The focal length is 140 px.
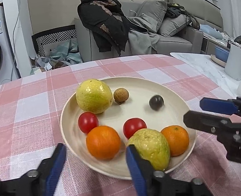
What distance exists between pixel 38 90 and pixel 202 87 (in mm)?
410

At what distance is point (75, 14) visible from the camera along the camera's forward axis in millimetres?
1461

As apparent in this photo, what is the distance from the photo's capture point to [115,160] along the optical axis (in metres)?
0.151

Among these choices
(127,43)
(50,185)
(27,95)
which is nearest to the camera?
(50,185)

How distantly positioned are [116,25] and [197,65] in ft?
1.971

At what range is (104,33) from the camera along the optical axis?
2.794ft

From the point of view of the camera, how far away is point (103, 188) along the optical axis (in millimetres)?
125

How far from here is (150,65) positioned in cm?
39.9

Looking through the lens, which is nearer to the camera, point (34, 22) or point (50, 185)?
point (50, 185)

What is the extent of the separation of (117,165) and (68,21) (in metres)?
1.802

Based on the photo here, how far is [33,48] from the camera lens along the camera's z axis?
1.263 meters

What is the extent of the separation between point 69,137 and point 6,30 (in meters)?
1.227

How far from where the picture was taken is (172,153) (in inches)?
5.76

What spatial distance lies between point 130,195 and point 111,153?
53 mm

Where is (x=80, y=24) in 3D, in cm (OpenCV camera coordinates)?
(-34.5, -71.8, 115.2)

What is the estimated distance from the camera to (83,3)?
34.83 inches

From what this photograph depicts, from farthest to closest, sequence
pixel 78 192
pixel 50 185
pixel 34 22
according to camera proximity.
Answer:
pixel 34 22 > pixel 78 192 > pixel 50 185

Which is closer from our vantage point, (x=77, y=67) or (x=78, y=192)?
(x=78, y=192)

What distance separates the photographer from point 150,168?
0.273ft

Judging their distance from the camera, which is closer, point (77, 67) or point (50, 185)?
point (50, 185)

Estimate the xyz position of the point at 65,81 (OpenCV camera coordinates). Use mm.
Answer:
(-128, -41, 305)

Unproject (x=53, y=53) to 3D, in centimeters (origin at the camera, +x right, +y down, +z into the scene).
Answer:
(-78.8, -55.9, 146.9)

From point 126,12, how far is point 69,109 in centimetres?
185.9
